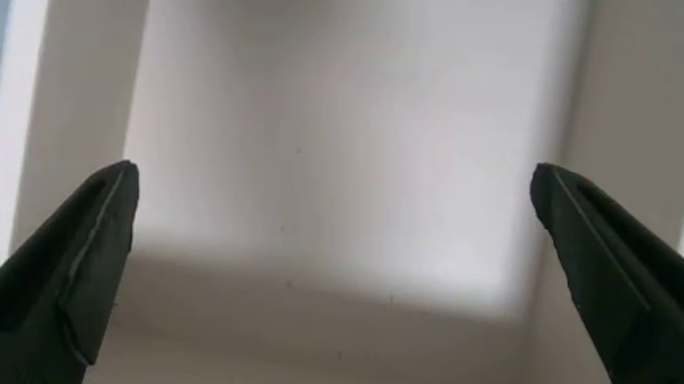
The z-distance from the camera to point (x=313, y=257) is 394 mm.
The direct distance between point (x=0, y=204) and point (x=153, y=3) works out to 193 mm.
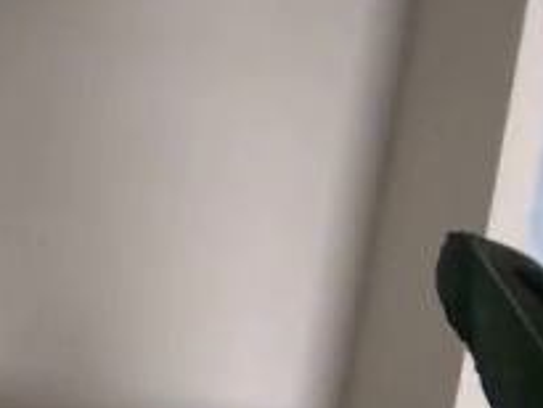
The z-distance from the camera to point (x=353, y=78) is 549 mm.
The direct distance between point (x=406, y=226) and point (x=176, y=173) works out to 132 mm.
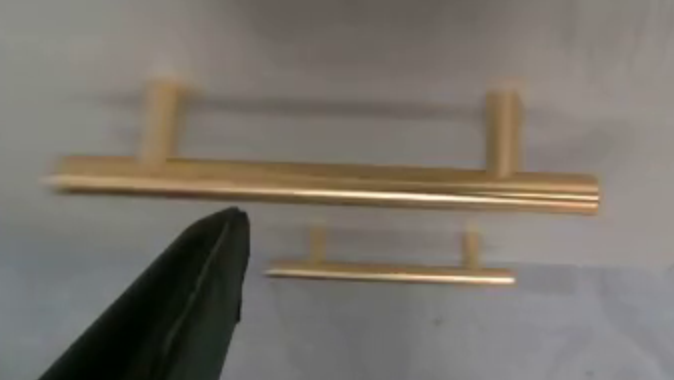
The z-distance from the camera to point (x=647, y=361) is 545 mm.
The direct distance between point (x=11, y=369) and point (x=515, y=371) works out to 459 mm.
